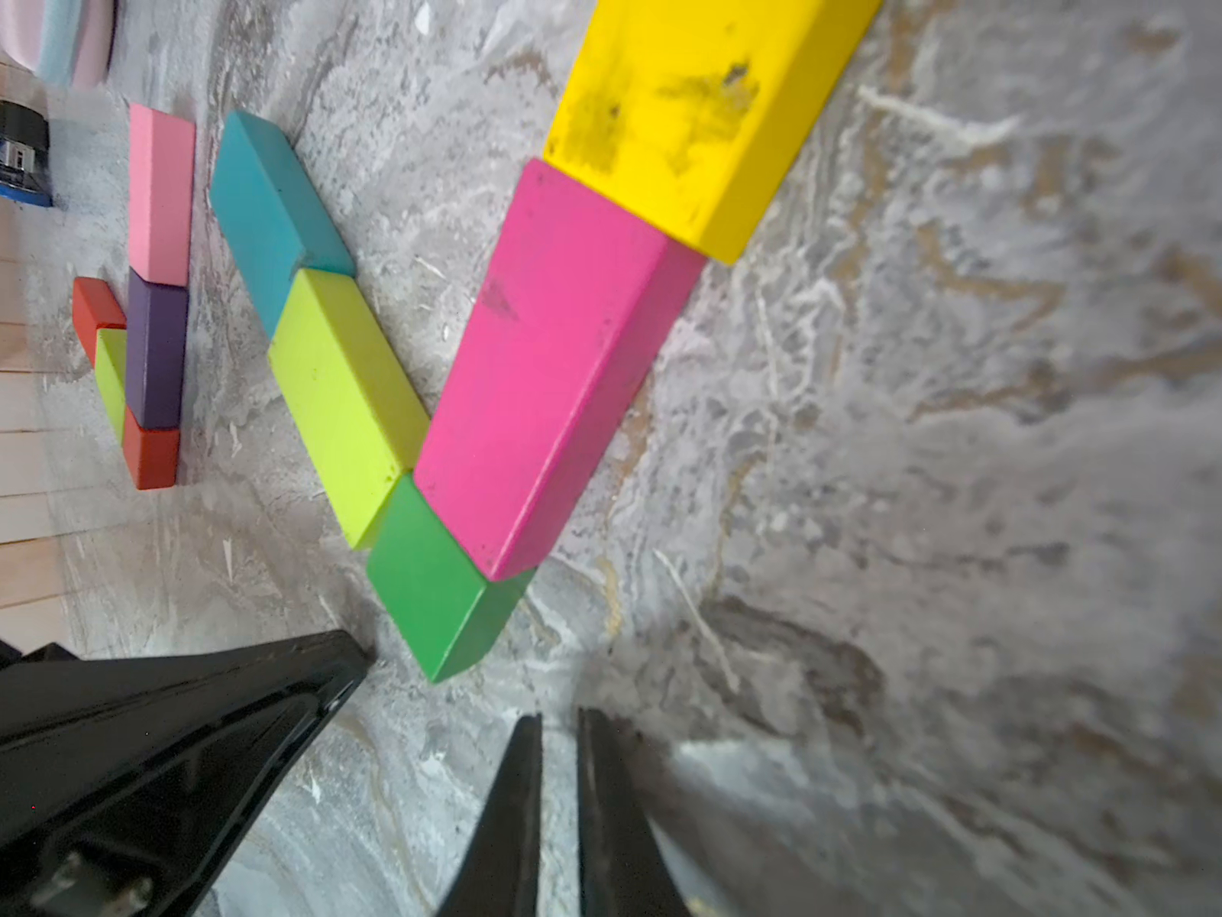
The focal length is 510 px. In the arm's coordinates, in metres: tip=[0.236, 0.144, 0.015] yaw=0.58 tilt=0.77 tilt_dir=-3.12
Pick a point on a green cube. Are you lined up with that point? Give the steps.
Green cube: at (449, 609)
Going straight down, the gripper lands at: (590, 728)
Offset right in the image ~ -0.023 m
Offset up in the image ~ 0.021 m
Image right, in the arm's axes = (cos(yaw), sin(yaw)) = (cos(0.58), sin(0.58)) = (0.836, 0.548)
Image up, in the arm's axes = (-sin(yaw), cos(yaw)) = (-0.548, 0.836)
Move = offset right * image right + offset up * image up = -0.023 * (0.836, 0.548) + 0.021 * (-0.548, 0.836) = (-0.031, 0.005) m
Target = tip + move = (0.236, 0.144) + (-0.031, 0.005) = (0.205, 0.149) m
Distance to move = sqrt((-0.031)**2 + 0.005**2) = 0.031 m
Lined up (within 0.02 m)? 0.031 >= 0.02, so no
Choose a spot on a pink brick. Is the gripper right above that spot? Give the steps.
Pink brick: at (586, 288)
Going straight down, the gripper lands at: (590, 728)
Offset right in the image ~ 0.011 m
Offset up in the image ~ 0.074 m
Image right, in the arm's axes = (cos(yaw), sin(yaw)) = (cos(0.58), sin(0.58)) = (0.836, 0.548)
Image up, in the arm's axes = (-sin(yaw), cos(yaw)) = (-0.548, 0.836)
Move = offset right * image right + offset up * image up = 0.011 * (0.836, 0.548) + 0.074 * (-0.548, 0.836) = (-0.031, 0.068) m
Target = tip + move = (0.236, 0.144) + (-0.031, 0.068) = (0.205, 0.212) m
Distance to move = sqrt((-0.031)**2 + 0.068**2) = 0.075 m
Lined up (within 0.02 m)? 0.075 >= 0.02, so no
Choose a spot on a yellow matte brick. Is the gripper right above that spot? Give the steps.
Yellow matte brick: at (698, 87)
Going straight down, the gripper lands at: (590, 728)
Offset right in the image ~ 0.028 m
Offset up in the image ~ 0.094 m
Image right, in the arm's axes = (cos(yaw), sin(yaw)) = (cos(0.58), sin(0.58)) = (0.836, 0.548)
Image up, in the arm's axes = (-sin(yaw), cos(yaw)) = (-0.548, 0.836)
Move = offset right * image right + offset up * image up = 0.028 * (0.836, 0.548) + 0.094 * (-0.548, 0.836) = (-0.028, 0.094) m
Target = tip + move = (0.236, 0.144) + (-0.028, 0.094) = (0.208, 0.238) m
Distance to move = sqrt((-0.028)**2 + 0.094**2) = 0.098 m
Lined up (within 0.02 m)? 0.098 >= 0.02, so no
